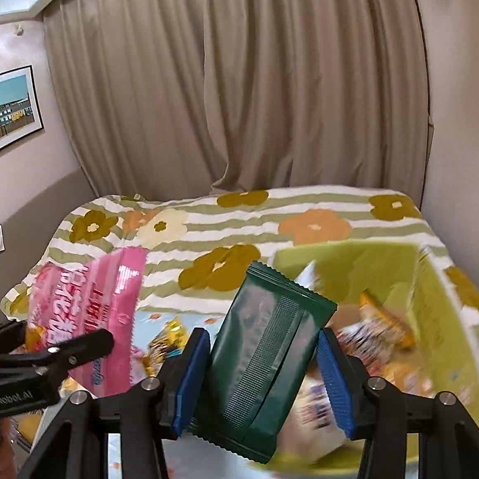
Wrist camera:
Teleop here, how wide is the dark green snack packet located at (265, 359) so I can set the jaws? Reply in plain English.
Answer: The dark green snack packet located at (265, 359) has a width of 1.7 inches.
